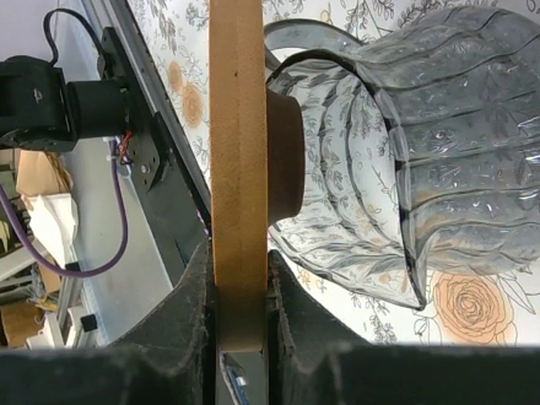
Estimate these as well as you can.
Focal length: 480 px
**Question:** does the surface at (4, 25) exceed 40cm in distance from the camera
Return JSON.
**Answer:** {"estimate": true}

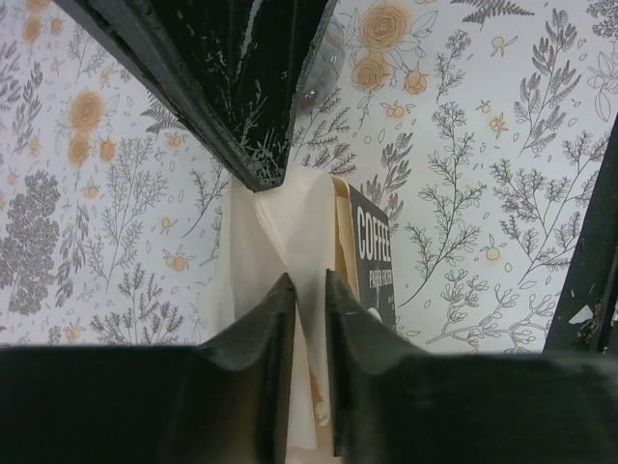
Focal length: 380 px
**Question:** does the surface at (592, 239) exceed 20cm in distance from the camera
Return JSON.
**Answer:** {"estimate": true}

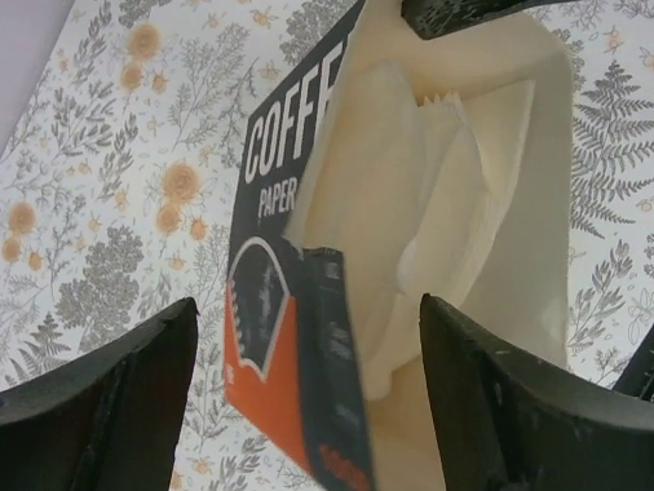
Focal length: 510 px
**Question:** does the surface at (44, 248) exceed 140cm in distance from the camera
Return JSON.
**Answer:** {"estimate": false}

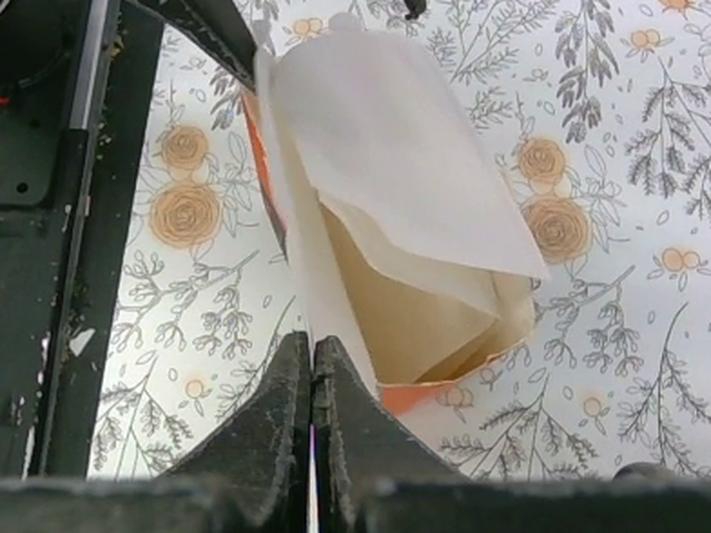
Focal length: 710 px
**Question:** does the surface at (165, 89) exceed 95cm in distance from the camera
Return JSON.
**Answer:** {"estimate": false}

